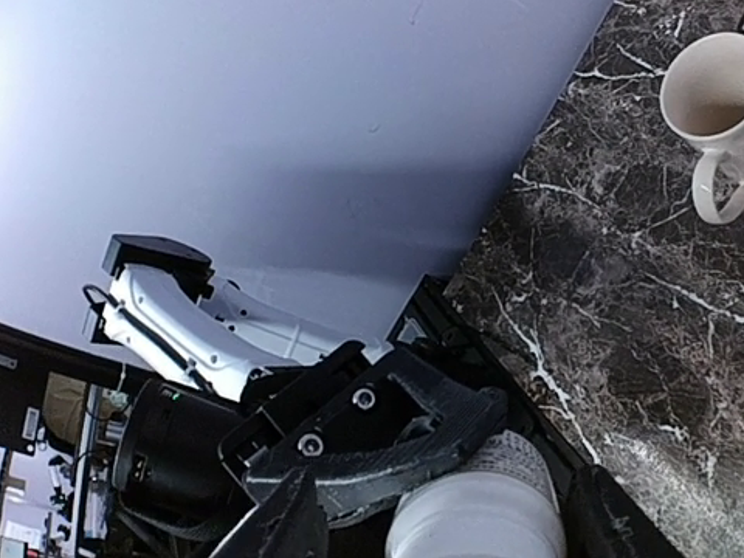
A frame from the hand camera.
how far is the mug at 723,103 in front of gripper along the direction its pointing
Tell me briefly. Roughly 32.3 centimeters.
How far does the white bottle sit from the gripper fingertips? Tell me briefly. Roughly 2.1 centimeters.
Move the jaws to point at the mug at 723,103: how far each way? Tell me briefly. The offset is 22.2 centimeters right and 1.2 centimeters up.
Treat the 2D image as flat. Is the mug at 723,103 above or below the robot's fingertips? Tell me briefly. In the 2D image, the mug at 723,103 is above the robot's fingertips.
